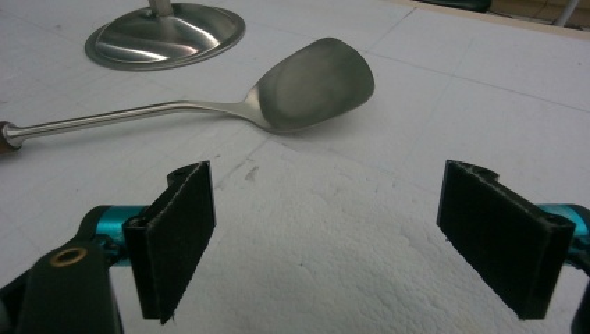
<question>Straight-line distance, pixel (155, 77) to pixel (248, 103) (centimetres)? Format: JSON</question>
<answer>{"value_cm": 8.9}</answer>
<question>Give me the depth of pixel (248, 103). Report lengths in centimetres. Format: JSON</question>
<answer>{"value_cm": 20.3}</answer>
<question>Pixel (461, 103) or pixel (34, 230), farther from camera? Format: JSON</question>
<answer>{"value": "pixel (461, 103)"}</answer>
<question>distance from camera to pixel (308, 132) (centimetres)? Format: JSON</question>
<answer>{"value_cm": 18.3}</answer>
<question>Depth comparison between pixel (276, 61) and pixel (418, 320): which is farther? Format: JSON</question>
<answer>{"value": "pixel (276, 61)"}</answer>
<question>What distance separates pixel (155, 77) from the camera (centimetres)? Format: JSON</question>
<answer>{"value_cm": 23.5}</answer>
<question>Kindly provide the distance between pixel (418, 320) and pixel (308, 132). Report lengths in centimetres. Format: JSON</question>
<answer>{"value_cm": 11.3}</answer>
